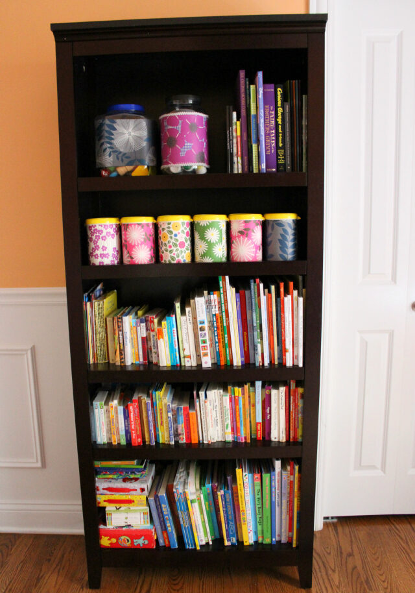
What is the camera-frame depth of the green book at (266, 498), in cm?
153.2
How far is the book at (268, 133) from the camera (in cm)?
136.0
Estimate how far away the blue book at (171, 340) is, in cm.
147.0
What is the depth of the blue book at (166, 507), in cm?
154.0
